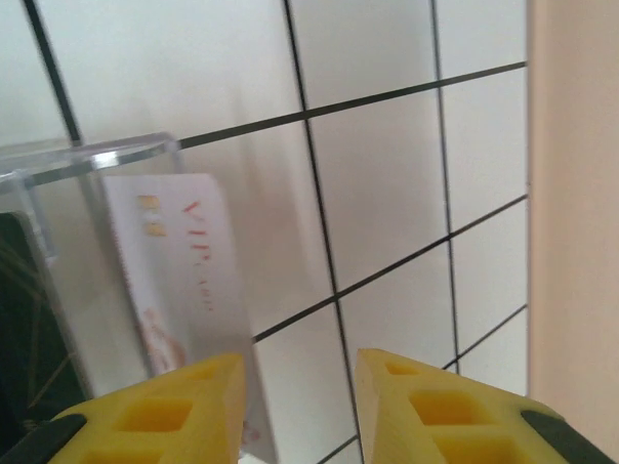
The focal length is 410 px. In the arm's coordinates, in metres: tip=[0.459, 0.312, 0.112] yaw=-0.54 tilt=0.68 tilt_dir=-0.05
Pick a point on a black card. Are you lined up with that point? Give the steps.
Black card: pixel (4, 321)
Spot straight below the gripper: (167, 277)
Gap right in the image ~ -0.055 m
Gap up in the image ~ 0.009 m (measured parallel to the ground, though from here the point appears below the landing spot)
Image right, in the arm's axes = (cos(yaw), sin(yaw)) = (cos(-0.54), sin(-0.54)) = (0.858, -0.514)
Image up, in the arm's axes = (-sin(yaw), cos(yaw)) = (0.514, 0.858)
Move = gap right * image right + gap up * image up = -0.055 * (0.858, -0.514) + 0.009 * (0.514, 0.858) = (-0.043, 0.036) m
New position = tip + move = (0.459, 0.312) + (-0.043, 0.036) = (0.416, 0.348) m
Distance to move = sqrt((-0.043)**2 + 0.036**2) = 0.056 m
Lined up (within 0.02 m)? 0.056 >= 0.02, so no
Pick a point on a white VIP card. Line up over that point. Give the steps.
White VIP card: pixel (173, 269)
Spot straight below the gripper: (167, 277)
Gap right in the image ~ -0.016 m
Gap up in the image ~ 0.019 m
Image right, in the arm's axes = (cos(yaw), sin(yaw)) = (cos(-0.54), sin(-0.54)) = (0.858, -0.514)
Image up, in the arm's axes = (-sin(yaw), cos(yaw)) = (0.514, 0.858)
Move = gap right * image right + gap up * image up = -0.016 * (0.858, -0.514) + 0.019 * (0.514, 0.858) = (-0.004, 0.025) m
New position = tip + move = (0.459, 0.312) + (-0.004, 0.025) = (0.455, 0.337) m
Distance to move = sqrt((-0.004)**2 + 0.025**2) = 0.025 m
Lined up already (within 0.02 m)? 0.025 >= 0.02, so no
